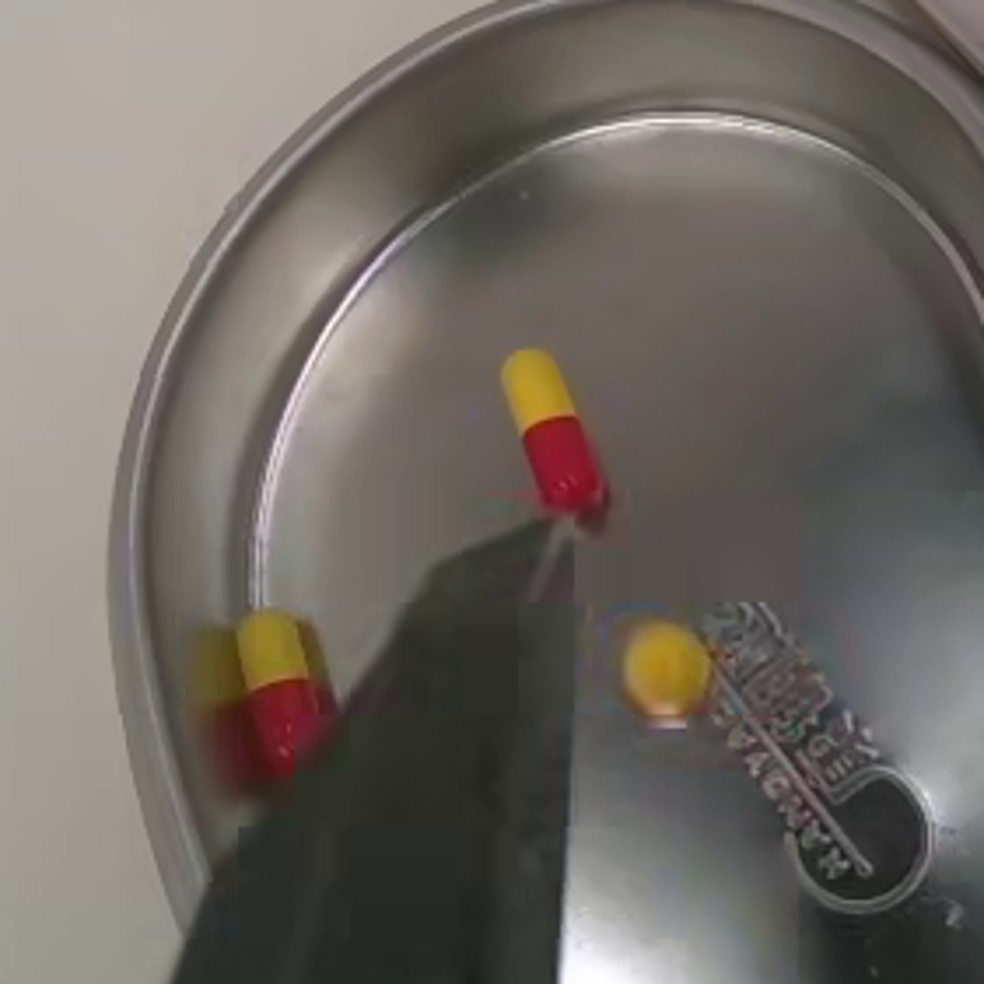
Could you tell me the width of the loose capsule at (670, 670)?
1.1cm

